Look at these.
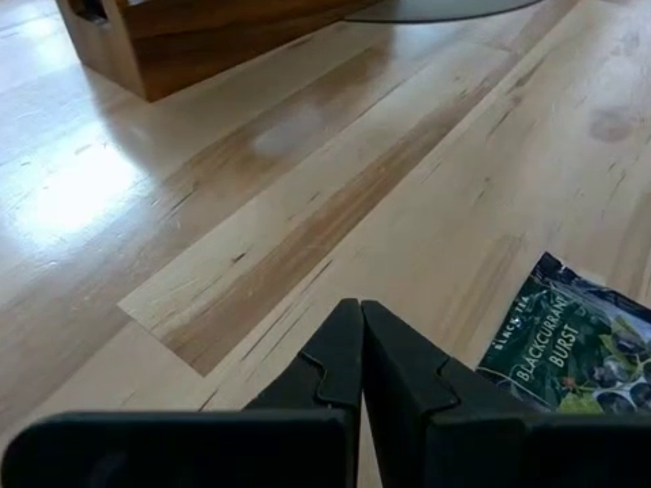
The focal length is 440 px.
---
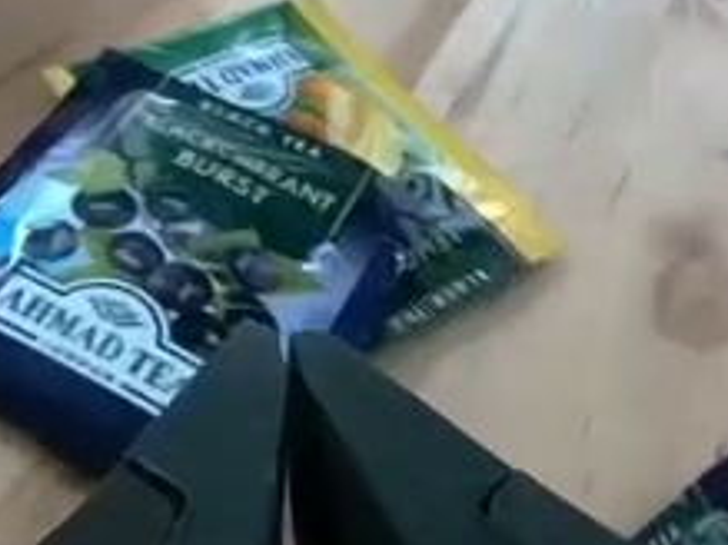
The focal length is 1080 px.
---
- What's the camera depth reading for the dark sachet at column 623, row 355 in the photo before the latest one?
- ~13.3 cm
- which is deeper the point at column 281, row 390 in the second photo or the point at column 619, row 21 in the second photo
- the point at column 619, row 21 in the second photo
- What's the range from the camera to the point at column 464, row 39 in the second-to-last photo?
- ~29.9 cm
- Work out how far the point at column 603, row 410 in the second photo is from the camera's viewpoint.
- ~18.6 cm
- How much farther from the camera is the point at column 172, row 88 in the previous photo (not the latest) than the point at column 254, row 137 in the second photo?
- 5.8 cm
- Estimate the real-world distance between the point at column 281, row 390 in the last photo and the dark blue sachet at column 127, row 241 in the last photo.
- ~8.5 cm
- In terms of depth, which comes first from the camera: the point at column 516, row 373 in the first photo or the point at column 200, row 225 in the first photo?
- the point at column 516, row 373 in the first photo
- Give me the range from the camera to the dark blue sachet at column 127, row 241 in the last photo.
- ~16.7 cm
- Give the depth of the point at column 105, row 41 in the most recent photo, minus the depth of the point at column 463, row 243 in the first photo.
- 3.7 cm
